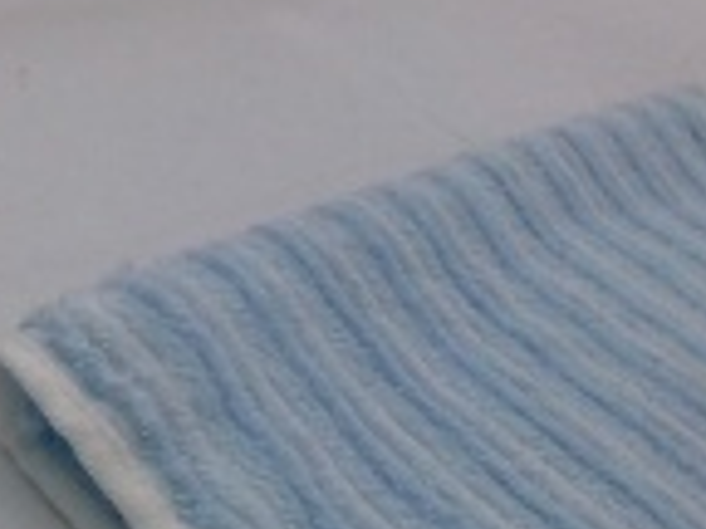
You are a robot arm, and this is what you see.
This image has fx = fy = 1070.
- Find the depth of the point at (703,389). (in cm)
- About 25.3cm.
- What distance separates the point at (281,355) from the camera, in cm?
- About 21.4cm.
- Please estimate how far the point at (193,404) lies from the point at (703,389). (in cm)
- About 12.5cm.
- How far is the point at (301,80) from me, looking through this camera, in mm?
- About 327mm.
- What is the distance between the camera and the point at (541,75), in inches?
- About 15.1in.
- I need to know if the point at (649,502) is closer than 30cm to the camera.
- Yes.
